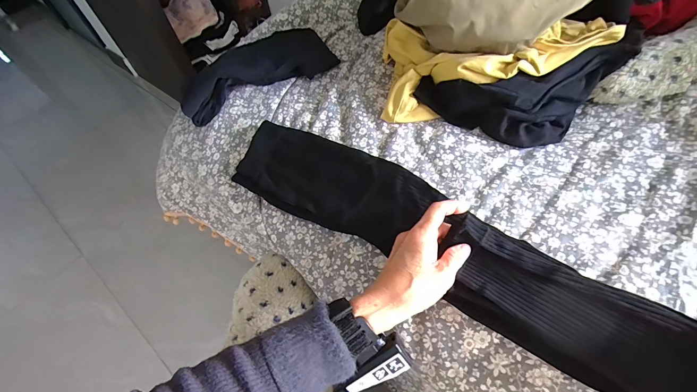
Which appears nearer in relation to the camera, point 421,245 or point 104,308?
point 421,245

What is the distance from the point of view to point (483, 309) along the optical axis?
1.065 ft

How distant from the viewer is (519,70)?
42.4 cm

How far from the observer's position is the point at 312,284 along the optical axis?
430 mm

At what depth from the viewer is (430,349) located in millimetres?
351

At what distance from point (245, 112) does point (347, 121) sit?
18.1 centimetres

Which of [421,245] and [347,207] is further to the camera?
[347,207]

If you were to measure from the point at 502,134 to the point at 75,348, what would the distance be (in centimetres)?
130.5

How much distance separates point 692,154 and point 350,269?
459 mm

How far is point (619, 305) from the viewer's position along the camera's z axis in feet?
0.95

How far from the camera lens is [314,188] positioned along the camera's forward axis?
0.43m

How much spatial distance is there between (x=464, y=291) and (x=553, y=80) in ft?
1.04

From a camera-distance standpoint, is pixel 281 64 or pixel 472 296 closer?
pixel 472 296

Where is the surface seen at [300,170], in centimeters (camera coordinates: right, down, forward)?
(-6.7, -3.6, 44.9)

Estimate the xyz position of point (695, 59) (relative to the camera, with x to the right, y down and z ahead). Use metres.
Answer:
(0.456, -0.180, 0.416)

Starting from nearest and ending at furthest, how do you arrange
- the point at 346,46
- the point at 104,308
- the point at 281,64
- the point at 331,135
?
the point at 331,135 → the point at 281,64 → the point at 346,46 → the point at 104,308

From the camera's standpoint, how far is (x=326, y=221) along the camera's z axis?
41.1 centimetres

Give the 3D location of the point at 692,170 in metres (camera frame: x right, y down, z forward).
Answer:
(0.421, -0.032, 0.387)

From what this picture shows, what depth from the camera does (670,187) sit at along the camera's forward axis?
38.0 centimetres

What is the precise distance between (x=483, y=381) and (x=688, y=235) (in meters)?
0.27

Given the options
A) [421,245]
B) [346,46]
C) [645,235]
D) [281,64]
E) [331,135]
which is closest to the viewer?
[421,245]

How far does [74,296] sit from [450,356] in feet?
3.85

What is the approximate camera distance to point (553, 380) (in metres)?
0.31
